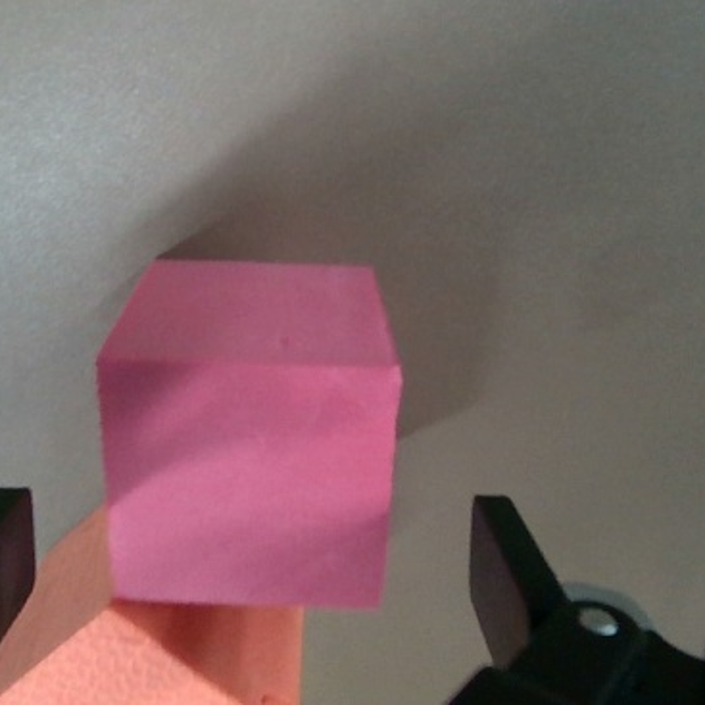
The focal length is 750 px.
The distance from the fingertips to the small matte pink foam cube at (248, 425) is 3.2 cm.
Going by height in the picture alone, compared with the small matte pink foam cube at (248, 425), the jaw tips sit lower.
